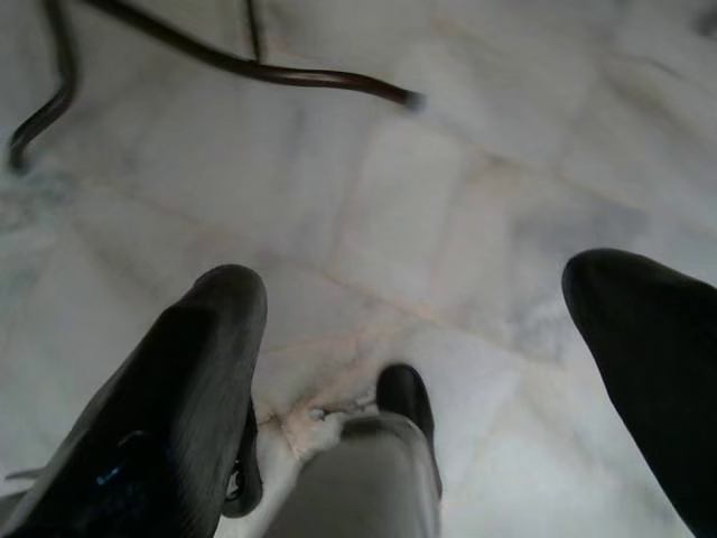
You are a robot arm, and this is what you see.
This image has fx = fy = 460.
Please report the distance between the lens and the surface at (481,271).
~650 millimeters

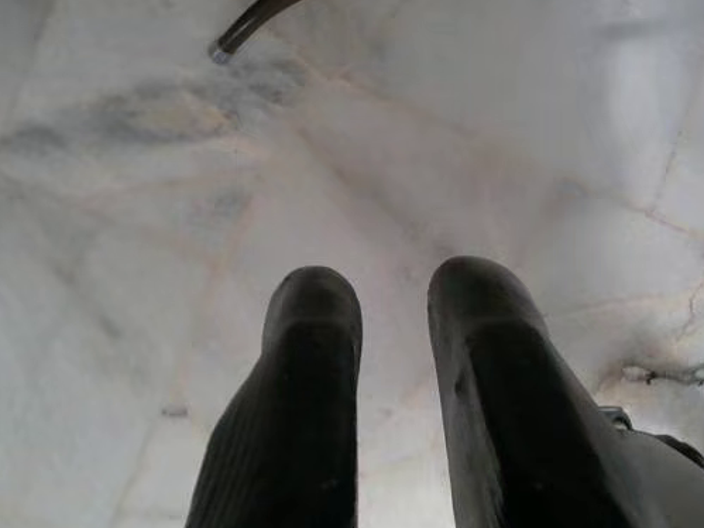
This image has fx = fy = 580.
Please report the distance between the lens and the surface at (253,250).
~674 millimeters

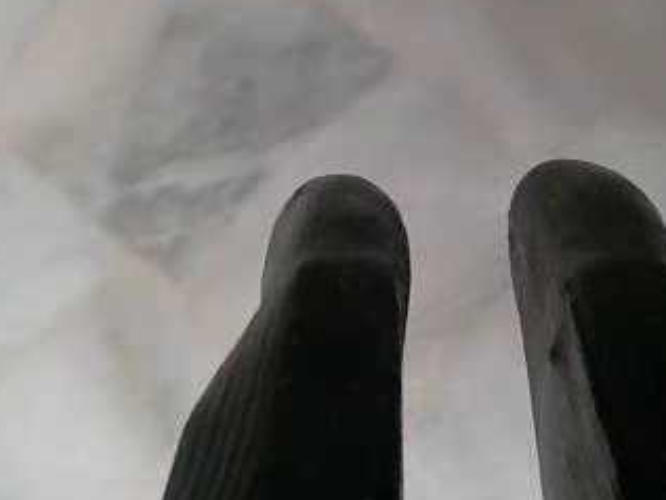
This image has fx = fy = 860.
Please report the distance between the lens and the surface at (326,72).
~649 millimeters

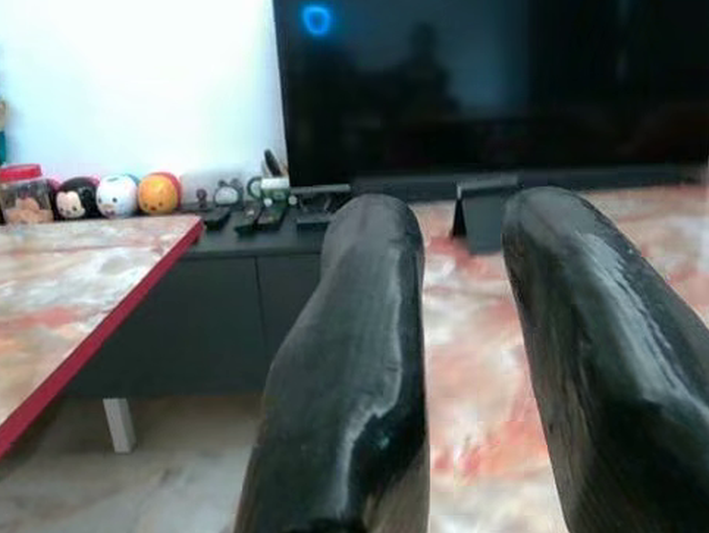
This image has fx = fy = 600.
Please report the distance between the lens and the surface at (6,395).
~455 millimeters

